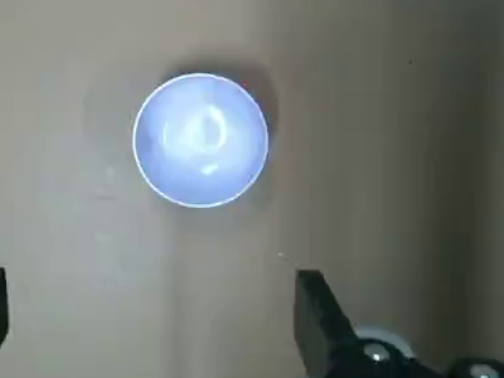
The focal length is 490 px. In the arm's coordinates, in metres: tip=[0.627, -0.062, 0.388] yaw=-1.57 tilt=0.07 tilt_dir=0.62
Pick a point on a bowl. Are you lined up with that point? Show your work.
Bowl: pixel (198, 127)
Spot straight below the gripper: (192, 141)
Offset right in the picture ~ 0.007 m
Offset up in the picture ~ 0.015 m
Picture right, in the arm's axes = (cos(yaw), sin(yaw)) = (cos(-1.57), sin(-1.57)) = (0.001, -1.000)
Picture up, in the arm's axes = (-sin(yaw), cos(yaw)) = (1.000, 0.001)
Move = offset right * picture right + offset up * picture up = 0.007 * (0.001, -1.000) + 0.015 * (1.000, 0.001) = (0.015, -0.007) m
Target = tip + move = (0.627, -0.062) + (0.015, -0.007) = (0.642, -0.069) m
Distance to move = sqrt(0.015**2 + (-0.007)**2) = 0.017 m
Lined up (within 0.02 m)? 0.017 < 0.02, so yes
